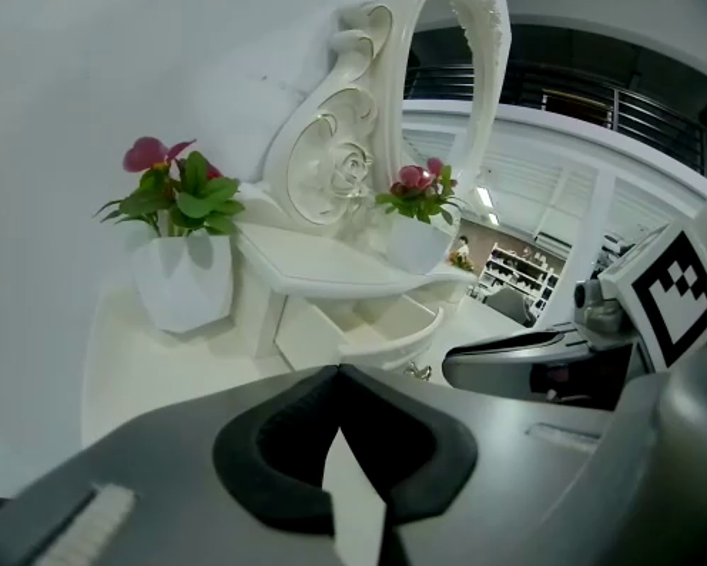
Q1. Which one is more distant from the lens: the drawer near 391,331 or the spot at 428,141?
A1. The spot at 428,141 is the farther one.

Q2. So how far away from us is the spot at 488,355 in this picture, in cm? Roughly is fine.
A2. The spot at 488,355 sits about 13 cm away.

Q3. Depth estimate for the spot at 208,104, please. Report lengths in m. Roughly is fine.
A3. The camera is 0.14 m from the spot at 208,104.

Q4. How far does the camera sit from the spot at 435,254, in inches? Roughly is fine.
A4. Estimated at 11 in.

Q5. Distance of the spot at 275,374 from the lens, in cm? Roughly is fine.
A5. About 16 cm.

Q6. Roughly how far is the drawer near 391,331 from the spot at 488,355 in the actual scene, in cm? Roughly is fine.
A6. It comes to 13 cm.

